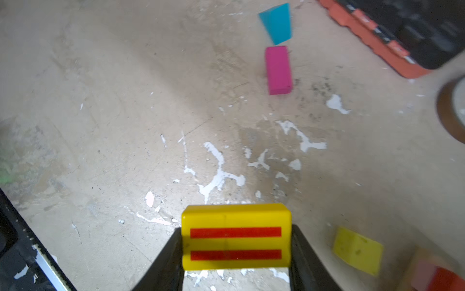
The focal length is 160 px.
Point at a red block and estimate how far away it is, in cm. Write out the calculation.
Location: (276, 57)
Edge pixels: (276, 46), (281, 94)
Size in the image = √((281 − 276)² + (94 − 46)²) = 48 px
True size ≈ 6.2 cm
Distance = focal length × true size ÷ size in the image = 160 × 6.2 ÷ 48 = 20.7 cm
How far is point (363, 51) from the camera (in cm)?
23.7
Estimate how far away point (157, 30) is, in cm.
25.5
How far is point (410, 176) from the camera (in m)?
0.20
